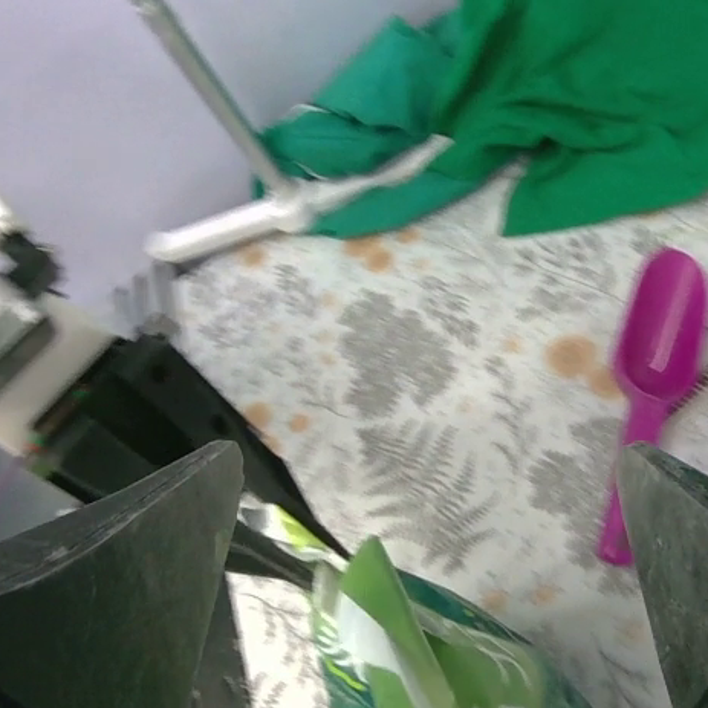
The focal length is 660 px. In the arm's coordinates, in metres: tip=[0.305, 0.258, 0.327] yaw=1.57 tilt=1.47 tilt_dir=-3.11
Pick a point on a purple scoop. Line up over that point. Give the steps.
Purple scoop: at (662, 332)
Where the gripper would land: (629, 677)
Error right in the image: about 0.064 m
Error up in the image: about 0.220 m
Image right, in the arm's axes = (cos(yaw), sin(yaw)) = (cos(1.57), sin(1.57)) = (0.001, 1.000)
Image up, in the arm's axes = (-sin(yaw), cos(yaw)) = (-1.000, 0.001)
Move = error right * image right + error up * image up = 0.064 * (0.001, 1.000) + 0.220 * (-1.000, 0.001) = (-0.220, 0.064) m
Target = tip + move = (0.305, 0.258) + (-0.220, 0.064) = (0.085, 0.322) m
Length of the move = sqrt((-0.220)^2 + 0.064^2) = 0.229 m
Already lined up (within 0.02 m)? 0.229 >= 0.02, so no
